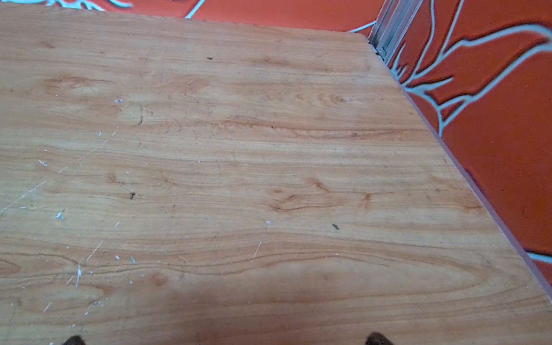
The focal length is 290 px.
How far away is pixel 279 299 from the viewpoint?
0.175 m

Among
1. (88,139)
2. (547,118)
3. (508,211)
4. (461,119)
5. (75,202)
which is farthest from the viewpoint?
(461,119)

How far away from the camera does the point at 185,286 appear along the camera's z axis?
0.537ft

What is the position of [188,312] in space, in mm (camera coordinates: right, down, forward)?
(-51, 75, 155)

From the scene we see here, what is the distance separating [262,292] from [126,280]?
0.082 meters

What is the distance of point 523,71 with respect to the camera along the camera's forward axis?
33.3 cm

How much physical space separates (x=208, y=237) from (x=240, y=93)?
0.532 feet

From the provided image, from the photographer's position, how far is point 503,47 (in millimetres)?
350

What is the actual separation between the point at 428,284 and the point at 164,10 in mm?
431

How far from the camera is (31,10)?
31.2 cm

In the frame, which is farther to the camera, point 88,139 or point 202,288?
point 88,139

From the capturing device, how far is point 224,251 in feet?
0.607

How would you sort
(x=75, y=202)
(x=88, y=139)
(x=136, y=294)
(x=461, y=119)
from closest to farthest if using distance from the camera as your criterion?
(x=136, y=294) < (x=75, y=202) < (x=88, y=139) < (x=461, y=119)

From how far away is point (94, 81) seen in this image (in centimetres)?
25.9

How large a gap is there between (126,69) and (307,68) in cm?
20.7

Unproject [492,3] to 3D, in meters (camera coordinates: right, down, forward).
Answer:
(0.227, -0.170, 0.363)

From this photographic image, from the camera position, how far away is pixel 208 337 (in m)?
0.150

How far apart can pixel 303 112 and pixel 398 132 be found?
96 mm

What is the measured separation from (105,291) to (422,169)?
10.78 inches

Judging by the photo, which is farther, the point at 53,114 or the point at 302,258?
the point at 53,114

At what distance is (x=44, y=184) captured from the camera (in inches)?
7.03

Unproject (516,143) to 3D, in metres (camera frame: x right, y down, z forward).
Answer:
(0.234, -0.026, 0.335)

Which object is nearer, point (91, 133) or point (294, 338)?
point (294, 338)
